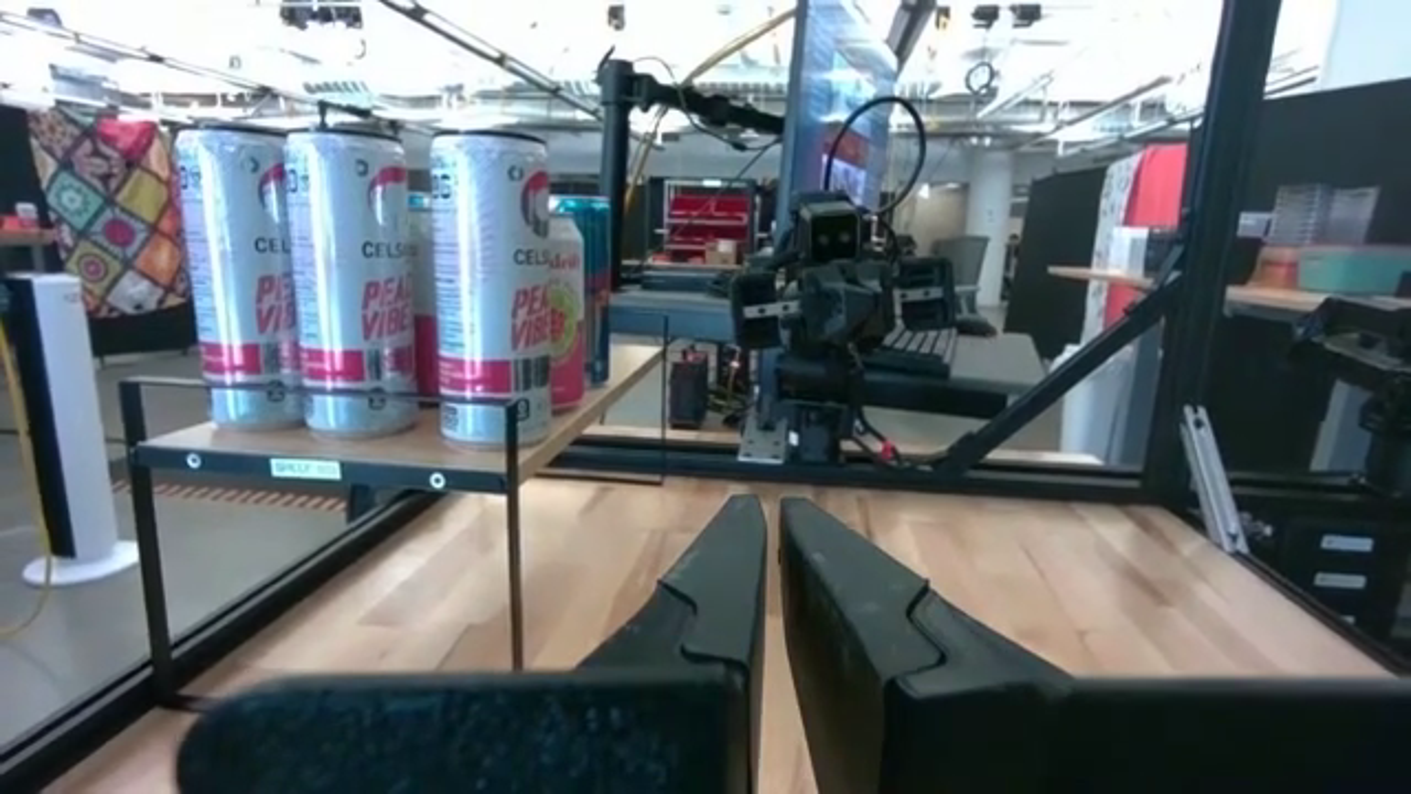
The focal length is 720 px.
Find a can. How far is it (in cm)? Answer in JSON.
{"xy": [228, 157], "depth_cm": 34.5}
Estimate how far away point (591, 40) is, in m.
4.25
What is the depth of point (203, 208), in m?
0.35
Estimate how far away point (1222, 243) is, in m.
0.66
